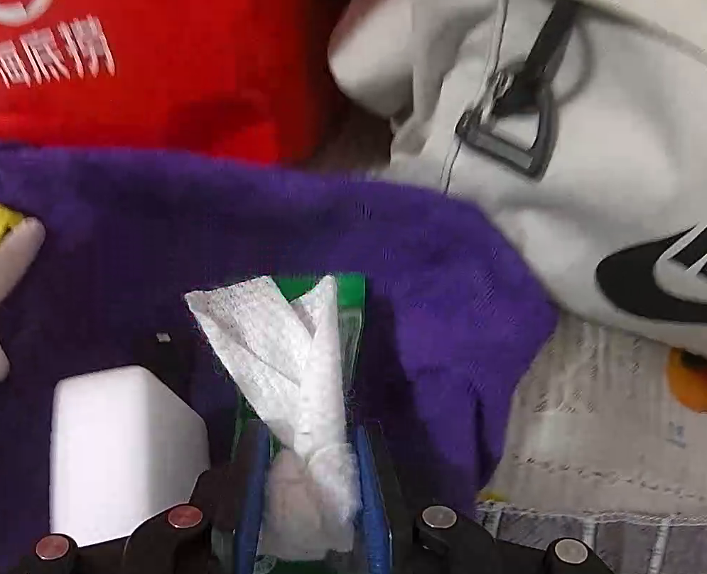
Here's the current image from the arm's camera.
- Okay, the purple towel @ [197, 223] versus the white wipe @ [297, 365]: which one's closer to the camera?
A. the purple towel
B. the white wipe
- B
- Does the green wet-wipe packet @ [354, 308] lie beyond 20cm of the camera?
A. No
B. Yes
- A
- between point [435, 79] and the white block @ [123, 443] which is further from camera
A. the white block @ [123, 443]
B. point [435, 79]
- B
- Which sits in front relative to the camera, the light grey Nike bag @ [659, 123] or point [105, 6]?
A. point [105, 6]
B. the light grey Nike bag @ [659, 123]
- B
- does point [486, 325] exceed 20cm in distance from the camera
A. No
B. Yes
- A
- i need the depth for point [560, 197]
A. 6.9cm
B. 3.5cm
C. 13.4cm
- C
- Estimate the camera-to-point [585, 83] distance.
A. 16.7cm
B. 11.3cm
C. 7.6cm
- B
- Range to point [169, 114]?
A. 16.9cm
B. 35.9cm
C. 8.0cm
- A
